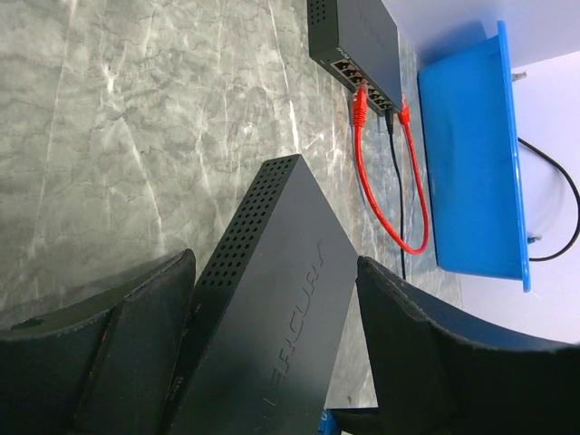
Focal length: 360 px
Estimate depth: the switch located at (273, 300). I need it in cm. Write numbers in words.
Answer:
seventeen centimetres
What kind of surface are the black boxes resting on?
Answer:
A mottled grey surface
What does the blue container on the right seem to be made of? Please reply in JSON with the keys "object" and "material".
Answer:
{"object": "blue container", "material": "plastic"}
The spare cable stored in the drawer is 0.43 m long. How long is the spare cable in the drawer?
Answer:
0.43 m
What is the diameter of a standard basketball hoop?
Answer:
18 inches (about 46 cm)
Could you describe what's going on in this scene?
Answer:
A dark gripper is at the bottom of the view, with a black box with raised lettering and a perforated side between its fingers. Further back is another black box with red cables and a black cable plugged into it. A blue container stands on the right near a pale wall.
